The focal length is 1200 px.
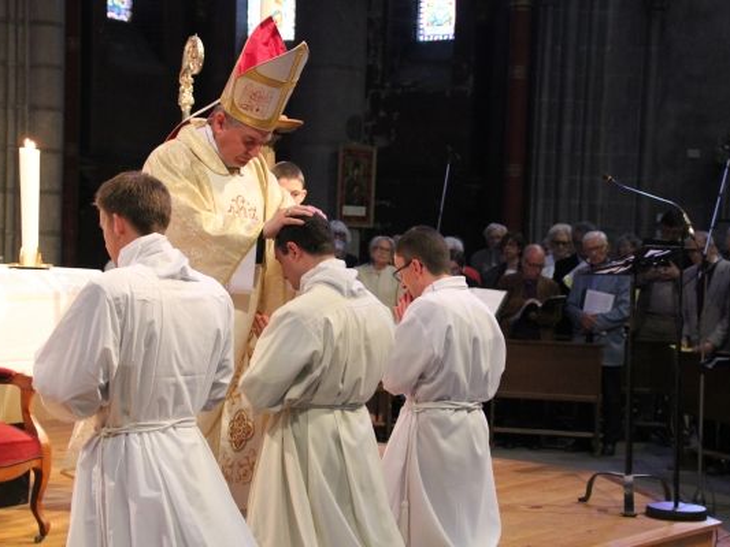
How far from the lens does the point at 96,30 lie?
50.2ft

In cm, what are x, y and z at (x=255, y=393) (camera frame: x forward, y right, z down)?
(384, -35, 38)

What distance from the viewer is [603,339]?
30.3ft

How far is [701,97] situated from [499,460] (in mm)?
8343

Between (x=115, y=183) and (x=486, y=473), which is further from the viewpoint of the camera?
(x=486, y=473)

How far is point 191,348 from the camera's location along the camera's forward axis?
3249mm

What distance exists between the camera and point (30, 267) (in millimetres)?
4704

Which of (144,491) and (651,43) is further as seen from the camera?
(651,43)

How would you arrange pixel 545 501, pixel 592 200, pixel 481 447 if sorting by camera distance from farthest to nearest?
pixel 592 200 → pixel 545 501 → pixel 481 447

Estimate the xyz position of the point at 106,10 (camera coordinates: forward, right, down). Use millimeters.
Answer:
(15490, -3326, -3387)

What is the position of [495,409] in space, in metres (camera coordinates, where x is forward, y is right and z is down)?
(9.47, 1.02, 1.07)

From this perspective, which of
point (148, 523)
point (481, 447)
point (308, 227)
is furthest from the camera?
point (481, 447)

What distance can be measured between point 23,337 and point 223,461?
892 millimetres

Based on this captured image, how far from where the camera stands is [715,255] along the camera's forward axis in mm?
9537

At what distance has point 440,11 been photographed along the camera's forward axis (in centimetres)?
1668

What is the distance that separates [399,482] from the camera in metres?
4.83

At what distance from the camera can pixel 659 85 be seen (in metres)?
14.6

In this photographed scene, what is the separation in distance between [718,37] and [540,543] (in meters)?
10.6

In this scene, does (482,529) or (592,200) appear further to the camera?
(592,200)

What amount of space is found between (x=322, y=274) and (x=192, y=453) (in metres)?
0.89

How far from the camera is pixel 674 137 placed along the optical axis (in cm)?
1473

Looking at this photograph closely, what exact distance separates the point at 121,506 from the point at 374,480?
1151mm

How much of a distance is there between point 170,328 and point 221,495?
19.8 inches
